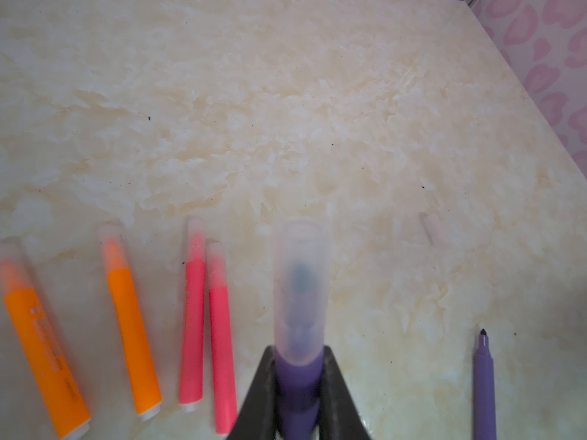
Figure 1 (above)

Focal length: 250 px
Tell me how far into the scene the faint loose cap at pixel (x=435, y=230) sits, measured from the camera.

30.1 centimetres

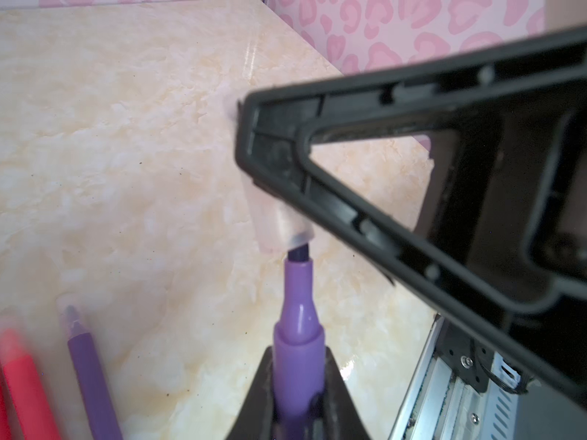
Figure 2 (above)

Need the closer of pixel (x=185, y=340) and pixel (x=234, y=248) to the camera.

Pixel (x=185, y=340)

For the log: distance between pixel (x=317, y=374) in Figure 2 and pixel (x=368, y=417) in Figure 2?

25.3 centimetres

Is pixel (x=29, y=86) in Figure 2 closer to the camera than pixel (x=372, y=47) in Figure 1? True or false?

True

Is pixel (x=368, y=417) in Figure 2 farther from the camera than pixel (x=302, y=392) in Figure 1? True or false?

True

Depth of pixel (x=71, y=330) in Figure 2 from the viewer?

21.2 centimetres

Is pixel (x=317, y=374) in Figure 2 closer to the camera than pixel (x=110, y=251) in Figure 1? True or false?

True

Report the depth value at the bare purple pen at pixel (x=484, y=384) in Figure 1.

23.8 centimetres

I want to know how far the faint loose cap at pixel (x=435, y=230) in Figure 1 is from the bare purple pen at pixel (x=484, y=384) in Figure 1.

15.1 centimetres

